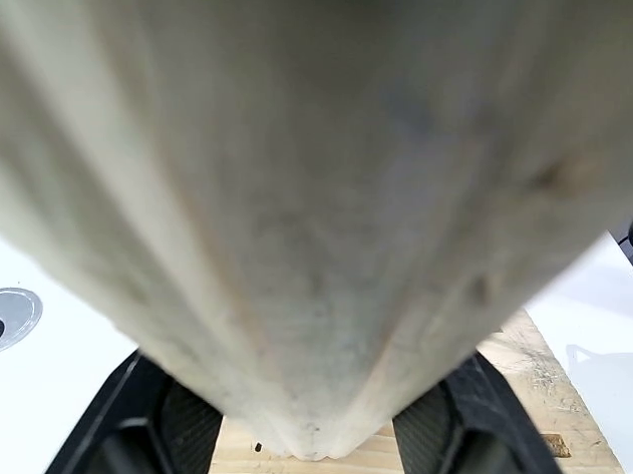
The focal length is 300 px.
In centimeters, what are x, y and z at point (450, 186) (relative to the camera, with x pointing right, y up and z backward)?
(1.7, 0.6, -4.0)

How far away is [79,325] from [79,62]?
219 mm

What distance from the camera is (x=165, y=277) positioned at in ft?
0.149

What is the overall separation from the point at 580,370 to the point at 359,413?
29.6 centimetres

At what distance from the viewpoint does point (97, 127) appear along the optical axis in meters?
0.037

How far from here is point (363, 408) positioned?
2.48 inches

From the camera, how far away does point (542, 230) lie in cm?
4.3

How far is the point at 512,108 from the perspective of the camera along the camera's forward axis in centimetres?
3.7

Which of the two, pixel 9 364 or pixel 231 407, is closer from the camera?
pixel 231 407

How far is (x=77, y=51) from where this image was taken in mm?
35

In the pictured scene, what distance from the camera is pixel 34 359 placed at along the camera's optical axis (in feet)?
0.569

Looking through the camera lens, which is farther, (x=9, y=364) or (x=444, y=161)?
(x=9, y=364)

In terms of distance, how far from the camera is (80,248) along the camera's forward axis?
45 mm

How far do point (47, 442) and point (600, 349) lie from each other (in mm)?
421

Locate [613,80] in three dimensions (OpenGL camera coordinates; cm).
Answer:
(3.4, 1.8, -3.6)

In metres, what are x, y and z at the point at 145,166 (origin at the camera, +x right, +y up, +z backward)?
(-0.021, 0.009, -0.038)

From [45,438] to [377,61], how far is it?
0.221 m

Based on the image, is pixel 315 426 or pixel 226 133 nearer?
pixel 226 133

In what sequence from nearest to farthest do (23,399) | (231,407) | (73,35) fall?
(73,35)
(231,407)
(23,399)

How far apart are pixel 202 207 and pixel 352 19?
27mm

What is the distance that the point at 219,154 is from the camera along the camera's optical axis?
1.47 inches

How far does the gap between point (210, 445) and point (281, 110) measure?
0.245 ft

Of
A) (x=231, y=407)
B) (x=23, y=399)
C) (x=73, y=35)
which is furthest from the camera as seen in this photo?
(x=23, y=399)
